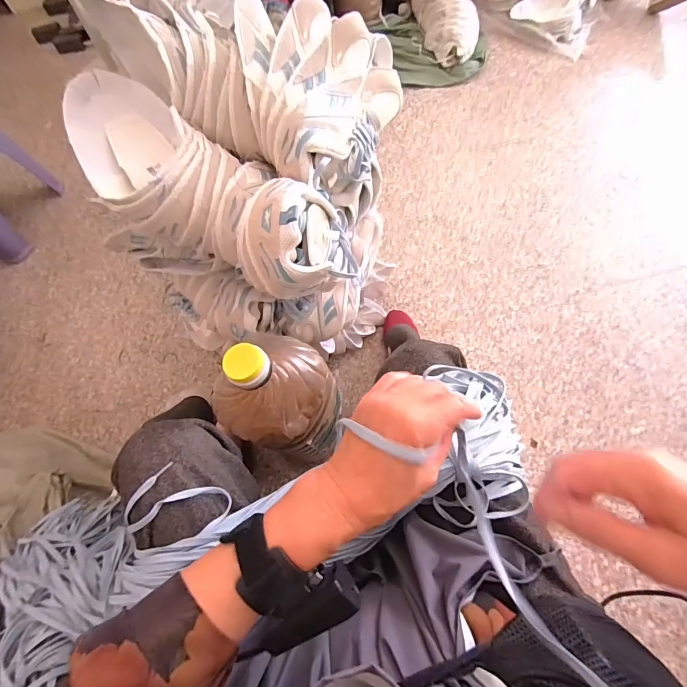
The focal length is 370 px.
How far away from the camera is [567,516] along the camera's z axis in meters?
0.225

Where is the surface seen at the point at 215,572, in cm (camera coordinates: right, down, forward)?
(-8.4, 15.0, 24.4)

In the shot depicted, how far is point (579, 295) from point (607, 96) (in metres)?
0.870

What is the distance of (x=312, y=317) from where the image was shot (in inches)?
27.52

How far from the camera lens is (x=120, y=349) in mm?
973

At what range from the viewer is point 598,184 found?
1119mm

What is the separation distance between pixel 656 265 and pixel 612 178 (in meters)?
0.329

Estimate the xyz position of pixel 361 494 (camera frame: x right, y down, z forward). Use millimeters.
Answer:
(12, 102, 252)

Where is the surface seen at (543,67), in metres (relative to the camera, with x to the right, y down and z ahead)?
(0.733, -1.014, 1.370)

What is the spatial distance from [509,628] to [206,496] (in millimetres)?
316

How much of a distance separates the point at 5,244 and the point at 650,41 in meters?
2.381

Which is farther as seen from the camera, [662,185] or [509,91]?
[509,91]

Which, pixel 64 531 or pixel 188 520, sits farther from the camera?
pixel 64 531

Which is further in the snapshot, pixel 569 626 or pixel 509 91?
pixel 509 91

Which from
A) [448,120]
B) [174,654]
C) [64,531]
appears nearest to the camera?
[174,654]

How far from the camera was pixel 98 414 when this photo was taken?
88.8cm

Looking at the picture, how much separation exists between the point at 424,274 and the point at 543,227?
1.242ft

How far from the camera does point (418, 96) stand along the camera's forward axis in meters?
1.354

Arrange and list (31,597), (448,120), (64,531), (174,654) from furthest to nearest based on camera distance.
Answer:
1. (448,120)
2. (64,531)
3. (31,597)
4. (174,654)

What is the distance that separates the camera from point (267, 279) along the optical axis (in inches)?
19.52

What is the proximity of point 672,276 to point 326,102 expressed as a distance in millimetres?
1011

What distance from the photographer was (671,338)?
908mm

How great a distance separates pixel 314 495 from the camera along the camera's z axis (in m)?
0.260
